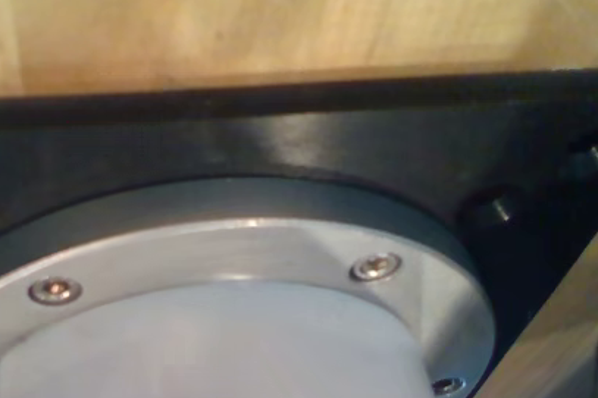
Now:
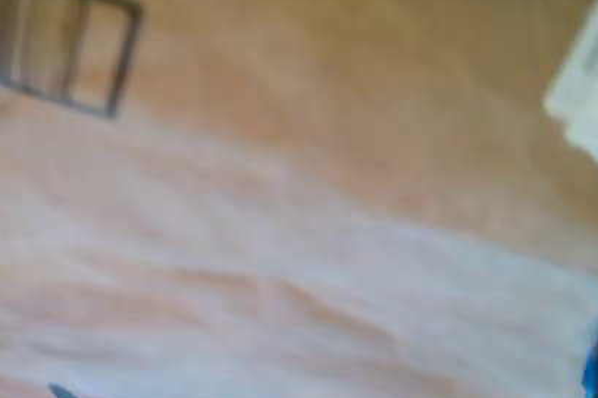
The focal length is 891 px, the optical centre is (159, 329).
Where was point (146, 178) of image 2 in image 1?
out of view
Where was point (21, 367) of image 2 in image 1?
out of view
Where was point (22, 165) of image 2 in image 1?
out of view
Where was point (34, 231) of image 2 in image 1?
out of view
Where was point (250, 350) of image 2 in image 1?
out of view
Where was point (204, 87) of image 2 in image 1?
out of view
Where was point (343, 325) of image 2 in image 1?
out of view
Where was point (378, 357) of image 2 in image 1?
out of view
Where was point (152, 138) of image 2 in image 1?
out of view
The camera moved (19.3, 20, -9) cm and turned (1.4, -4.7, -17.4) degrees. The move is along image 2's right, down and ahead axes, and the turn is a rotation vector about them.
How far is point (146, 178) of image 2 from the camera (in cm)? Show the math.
Match in image 1: out of view, so can't triangulate
Estimated depth ~ 29.7 cm
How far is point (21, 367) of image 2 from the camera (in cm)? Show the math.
Match in image 1: out of view, so can't triangulate
Estimated depth ~ 43.4 cm
